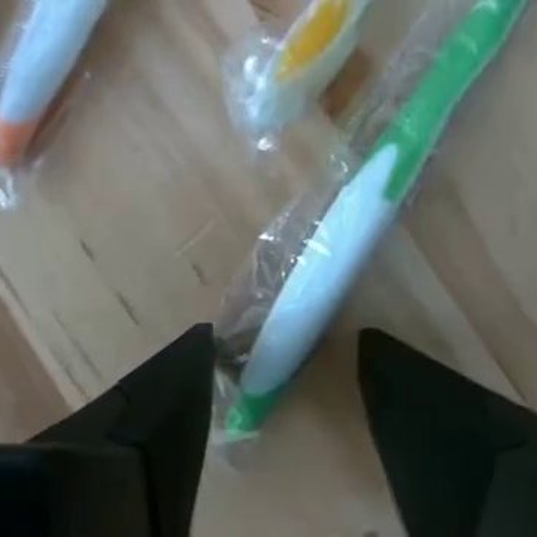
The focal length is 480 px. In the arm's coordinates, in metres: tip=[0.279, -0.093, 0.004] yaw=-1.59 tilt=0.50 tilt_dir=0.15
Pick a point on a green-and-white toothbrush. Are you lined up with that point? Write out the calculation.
Green-and-white toothbrush: at (348, 252)
Spot straight below the gripper: (291, 357)
Gap right in the image ≈ 0.013 m
Gap up in the image ≈ 0.021 m
Image right, in the arm's axes = (cos(yaw), sin(yaw)) = (cos(-1.59), sin(-1.59)) = (-0.019, -1.000)
Image up, in the arm's axes = (-sin(yaw), cos(yaw)) = (1.000, -0.019)
Move = gap right * image right + gap up * image up = 0.013 * (-0.019, -1.000) + 0.021 * (1.000, -0.019) = (0.021, -0.013) m
Goal = tip + move = (0.279, -0.093) + (0.021, -0.013) = (0.300, -0.106) m
Length of the move = sqrt(0.021^2 + (-0.013)^2) = 0.025 m
Lined up (within 0.02 m)? 0.025 >= 0.02, so no
